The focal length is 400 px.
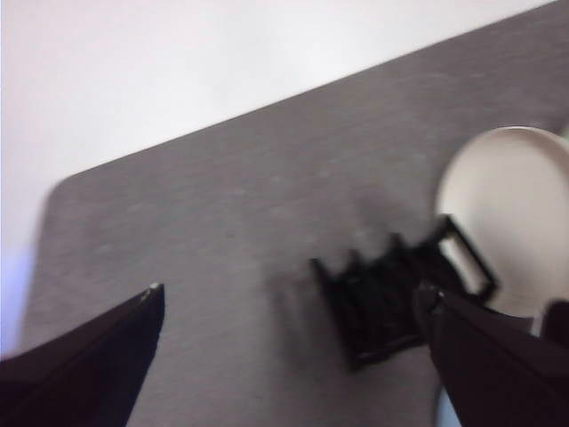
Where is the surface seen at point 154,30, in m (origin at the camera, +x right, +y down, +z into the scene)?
(-0.224, -0.300, 0.664)

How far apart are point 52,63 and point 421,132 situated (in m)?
0.62

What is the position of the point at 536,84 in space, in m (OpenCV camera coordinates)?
(0.417, -0.221, 0.690)

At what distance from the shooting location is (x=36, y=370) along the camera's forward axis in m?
0.08

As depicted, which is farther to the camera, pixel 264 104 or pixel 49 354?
pixel 264 104

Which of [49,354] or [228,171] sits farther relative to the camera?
[228,171]

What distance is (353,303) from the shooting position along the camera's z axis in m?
0.51

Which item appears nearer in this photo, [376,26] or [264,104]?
[376,26]

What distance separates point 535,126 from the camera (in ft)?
2.08

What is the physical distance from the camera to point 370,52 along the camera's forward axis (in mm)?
796

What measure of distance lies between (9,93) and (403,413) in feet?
2.51

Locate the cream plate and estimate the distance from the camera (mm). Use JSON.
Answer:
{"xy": [511, 214], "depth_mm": 457}

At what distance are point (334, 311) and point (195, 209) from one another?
32.0 centimetres

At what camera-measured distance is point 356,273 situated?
535mm

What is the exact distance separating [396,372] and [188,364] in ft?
0.86

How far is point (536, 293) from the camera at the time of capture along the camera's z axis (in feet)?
1.37

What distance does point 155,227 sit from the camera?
2.257 ft

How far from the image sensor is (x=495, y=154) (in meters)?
0.46
